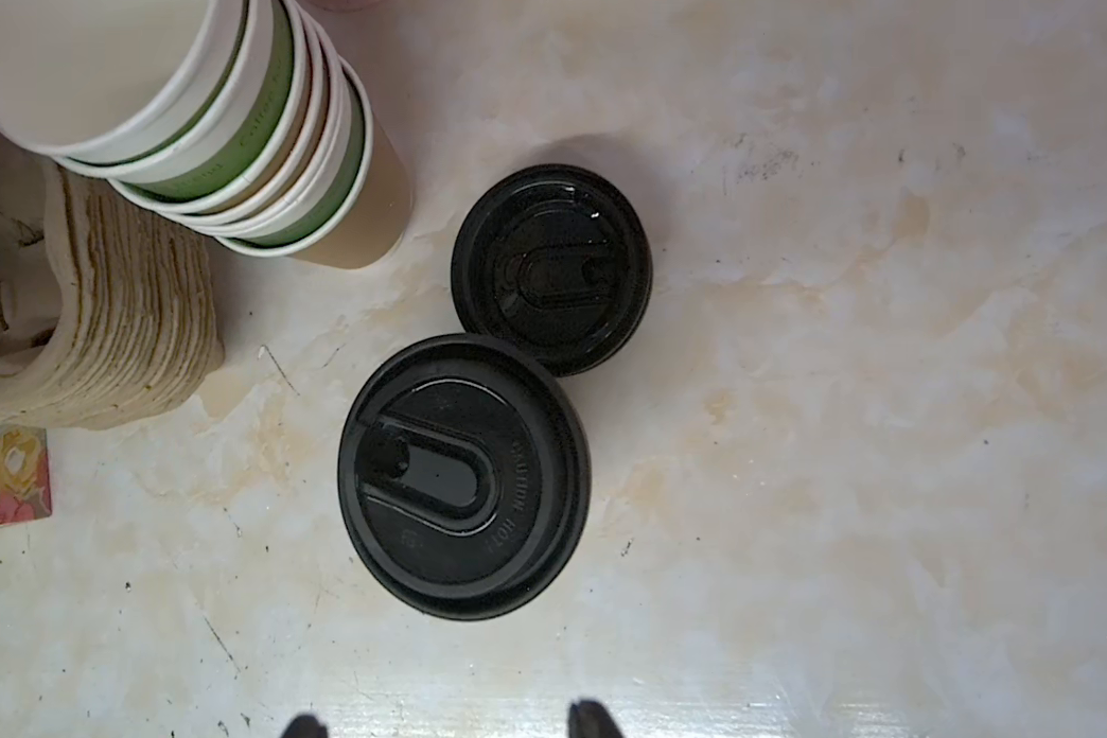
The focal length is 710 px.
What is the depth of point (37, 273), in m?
0.325
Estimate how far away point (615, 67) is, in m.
0.363
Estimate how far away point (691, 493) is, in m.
0.328
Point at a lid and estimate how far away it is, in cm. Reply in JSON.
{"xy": [460, 450], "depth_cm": 23.2}
